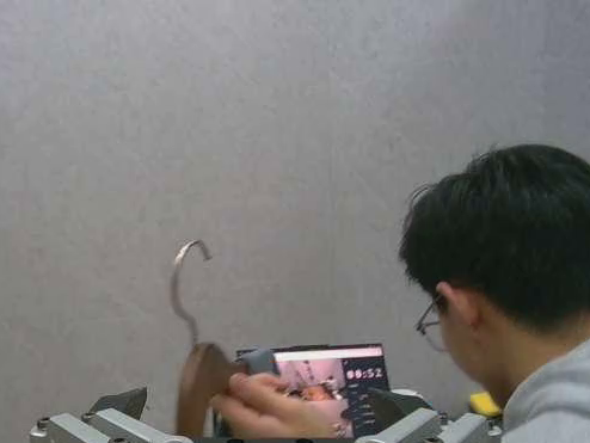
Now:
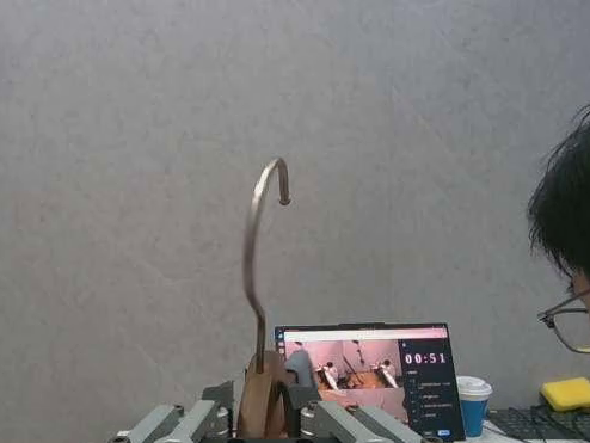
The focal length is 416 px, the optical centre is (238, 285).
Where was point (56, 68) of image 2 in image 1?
[45, 133]
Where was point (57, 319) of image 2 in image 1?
[44, 350]
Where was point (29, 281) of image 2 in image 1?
[18, 316]
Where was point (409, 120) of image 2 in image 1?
[345, 174]
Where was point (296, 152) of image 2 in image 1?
[252, 201]
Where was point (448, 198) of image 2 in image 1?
[381, 239]
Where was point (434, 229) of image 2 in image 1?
[370, 265]
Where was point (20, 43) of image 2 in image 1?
[14, 112]
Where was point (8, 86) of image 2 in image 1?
[2, 148]
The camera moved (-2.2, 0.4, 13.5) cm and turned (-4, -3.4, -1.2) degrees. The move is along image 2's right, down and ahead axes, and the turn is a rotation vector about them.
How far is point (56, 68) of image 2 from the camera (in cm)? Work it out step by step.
Match in image 1: (45, 133)
Lens distortion: small
Corrected for the turn = (45, 133) rotated by (4, 3.4, 1.2) degrees = (73, 100)
Shift in y = 100 - 68 = 32 px
Pixels from centre = 100 - 285 = -185 px
Depth = (focal length × move down - pixels from centre × move ahead) / shift = (416 × 0.4 - (-185) × 13.5) / 32 = (166.4 - (-2497.5)) / 32 = 2663.9 / 32 = 83.2 cm
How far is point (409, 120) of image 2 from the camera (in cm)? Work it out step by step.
Match in image 1: (345, 174)
Lens distortion: small
Corrected for the turn = (345, 174) rotated by (4, 3.4, 1.2) degrees = (377, 143)
Shift in x = 377 - 409 = -32 px
Pixels from centre = 377 - 238 = 139 px
Depth = (focal length × move right - pixels from centre × move ahead) / shift = (416 × (-2.2) - 139 × 13.5) / (-32) = (-915.2 - 1876.5) / (-32) = -2791.7 / (-32) = 87.2 cm
